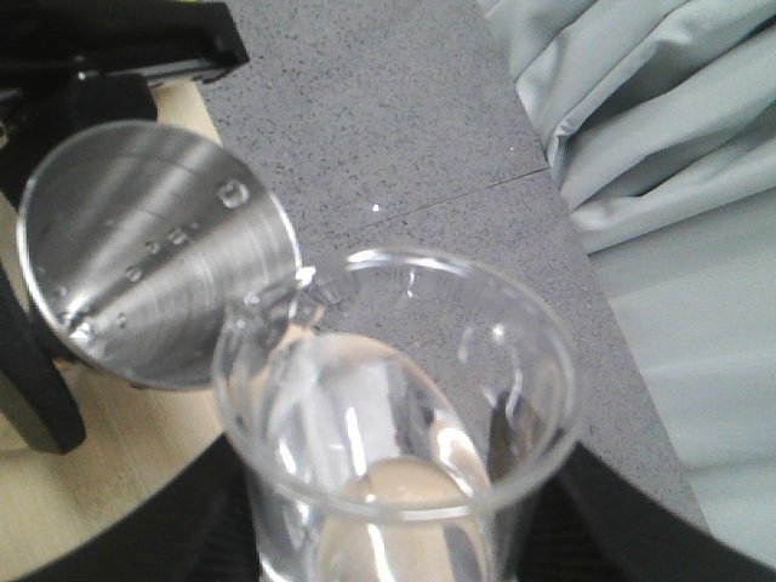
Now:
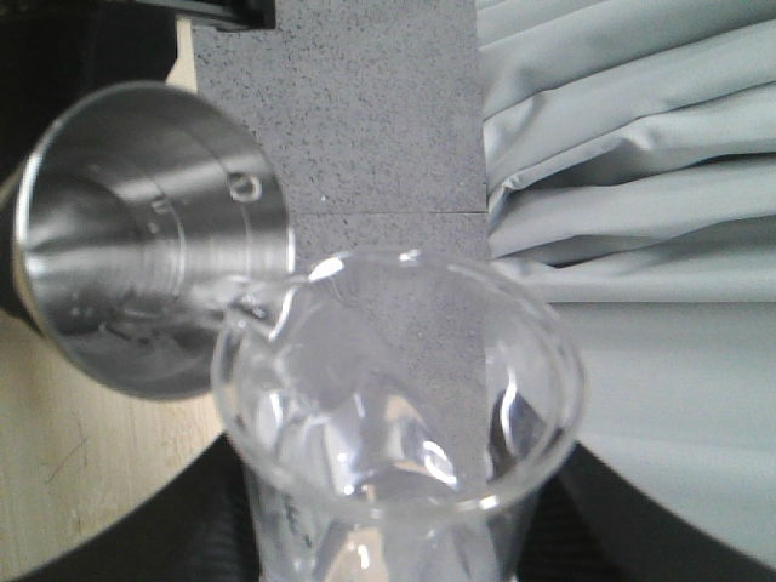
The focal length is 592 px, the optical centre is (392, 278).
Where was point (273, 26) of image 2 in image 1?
[247, 59]
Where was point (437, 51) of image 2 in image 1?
[443, 34]
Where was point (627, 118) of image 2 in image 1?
[655, 19]
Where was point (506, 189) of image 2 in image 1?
[560, 138]
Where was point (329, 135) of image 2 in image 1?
[362, 148]
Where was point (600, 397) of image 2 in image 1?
[736, 311]
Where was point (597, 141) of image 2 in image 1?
[633, 54]
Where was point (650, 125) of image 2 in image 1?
[681, 18]
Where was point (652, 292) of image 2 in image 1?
[750, 184]
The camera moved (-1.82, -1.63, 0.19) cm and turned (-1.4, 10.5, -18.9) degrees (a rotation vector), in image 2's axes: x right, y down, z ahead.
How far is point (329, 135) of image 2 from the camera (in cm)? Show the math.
In image 1: (362, 148)
Lens distortion: small
Corrected for the turn = (362, 148) rotated by (1.4, -10.5, 18.9) degrees = (300, 109)
Disparity in x = 300 - 329 = -29 px
Pixels from centre = 300 - 392 = -92 px
Depth = (focal length · move right - pixels from centre · move ahead) / disparity = (592 · (-1.82) - (-92) · 0.19) / (-29) = (-1077.44 - (-17.48)) / (-29) = -1059.96 / (-29) = 36.6 cm
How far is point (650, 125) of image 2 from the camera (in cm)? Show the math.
In image 1: (681, 18)
Lens distortion: small
Corrected for the turn = (681, 18) rotated by (1.4, -10.5, 18.9) degrees = (624, 106)
Disparity in x = 624 - 650 = -26 px
Pixels from centre = 624 - 392 = 232 px
Depth = (focal length · move right - pixels from centre · move ahead) / disparity = (592 · (-1.82) - 232 · 0.19) / (-26) = (-1077.44 - 44.08) / (-26) = -1121.52 / (-26) = 43.1 cm
